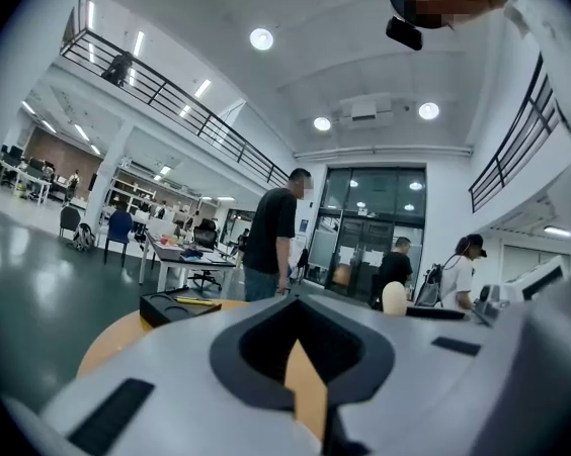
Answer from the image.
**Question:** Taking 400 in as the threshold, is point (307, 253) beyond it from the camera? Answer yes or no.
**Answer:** No

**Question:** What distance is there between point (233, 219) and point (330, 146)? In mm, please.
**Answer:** 4636 mm

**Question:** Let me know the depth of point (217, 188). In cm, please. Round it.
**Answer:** 436 cm

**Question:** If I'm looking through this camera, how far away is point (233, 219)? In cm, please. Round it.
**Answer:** 606 cm

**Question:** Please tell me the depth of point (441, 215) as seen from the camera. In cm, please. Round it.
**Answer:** 278 cm

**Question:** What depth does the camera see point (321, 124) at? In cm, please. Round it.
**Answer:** 384 cm

